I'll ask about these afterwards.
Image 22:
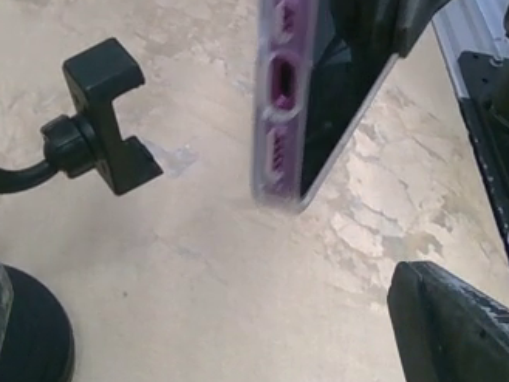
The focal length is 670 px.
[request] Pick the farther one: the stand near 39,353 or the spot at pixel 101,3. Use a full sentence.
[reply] From the camera's viewpoint, the farther of the stand near 39,353 and the spot at pixel 101,3 is the spot at pixel 101,3.
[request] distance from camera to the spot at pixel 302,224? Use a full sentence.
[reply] The range from the camera to the spot at pixel 302,224 is 468 millimeters.
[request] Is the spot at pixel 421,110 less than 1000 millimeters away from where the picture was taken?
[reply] Yes
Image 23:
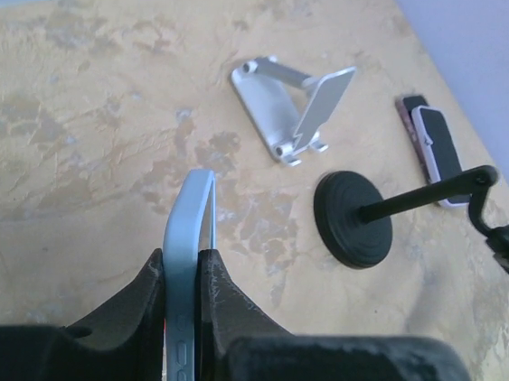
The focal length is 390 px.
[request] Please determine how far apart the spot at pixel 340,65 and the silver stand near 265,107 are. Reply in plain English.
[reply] Straight-line distance, the spot at pixel 340,65 to the silver stand near 265,107: 185 millimeters.
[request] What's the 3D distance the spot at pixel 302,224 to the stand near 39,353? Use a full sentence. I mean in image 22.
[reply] The segment joining the spot at pixel 302,224 and the stand near 39,353 has a length of 199 millimeters.
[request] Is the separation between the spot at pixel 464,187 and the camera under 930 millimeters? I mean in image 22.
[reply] Yes
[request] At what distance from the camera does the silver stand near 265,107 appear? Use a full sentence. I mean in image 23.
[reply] Along the camera's viewing axis, the silver stand near 265,107 is 422 millimeters out.
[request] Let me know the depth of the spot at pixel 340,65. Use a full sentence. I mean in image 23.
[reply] The spot at pixel 340,65 sits 550 millimeters from the camera.
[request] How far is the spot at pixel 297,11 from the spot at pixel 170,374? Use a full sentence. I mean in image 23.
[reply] In the real scene, the spot at pixel 297,11 and the spot at pixel 170,374 are separated by 519 millimeters, point to point.
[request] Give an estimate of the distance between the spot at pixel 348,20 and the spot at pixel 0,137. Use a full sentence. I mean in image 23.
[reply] distance from the spot at pixel 348,20 to the spot at pixel 0,137 is roughly 521 millimeters
